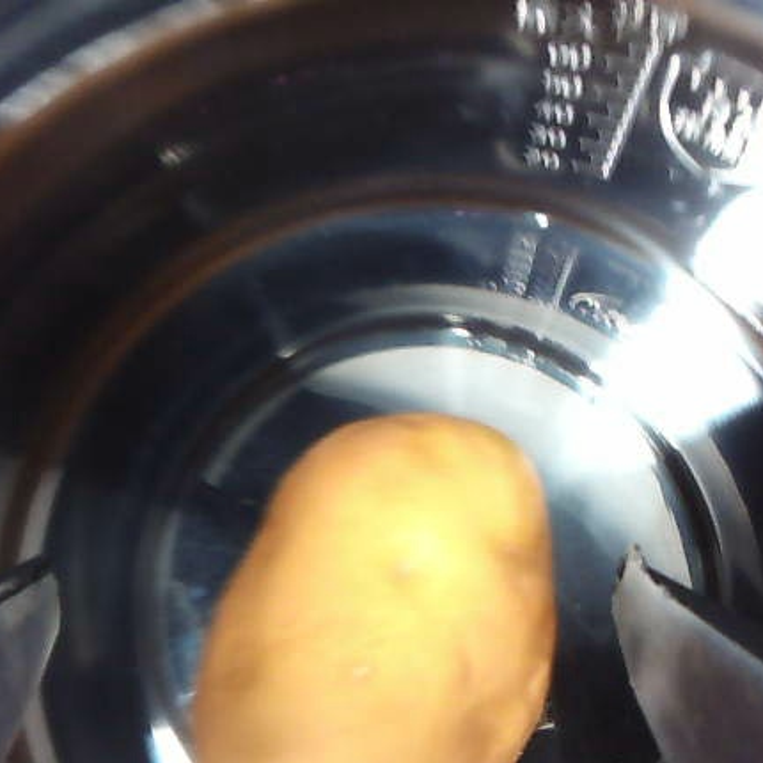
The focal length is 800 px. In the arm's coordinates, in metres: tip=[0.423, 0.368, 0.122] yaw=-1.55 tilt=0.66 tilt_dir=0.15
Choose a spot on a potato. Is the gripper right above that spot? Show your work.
Potato: pixel (378, 655)
Where the gripper would land: (338, 578)
Offset right in the picture ≈ 0.007 m
Offset up in the picture ≈ -0.013 m
Picture right, in the arm's axes = (cos(yaw), sin(yaw)) = (cos(-1.55), sin(-1.55)) = (0.021, -1.000)
Picture up, in the arm's axes = (-sin(yaw), cos(yaw)) = (1.000, 0.021)
Move = offset right × picture right + offset up × picture up = 0.007 × (0.021, -1.000) + (-0.013) × (1.000, 0.021) = (-0.013, -0.007) m
Target = tip + move = (0.423, 0.368) + (-0.013, -0.007) = (0.410, 0.361) m
Length of the move = √((-0.013)² + (-0.007)²) = 0.015 m
Lined up (within 0.02 m)? 0.015 < 0.02, so yes
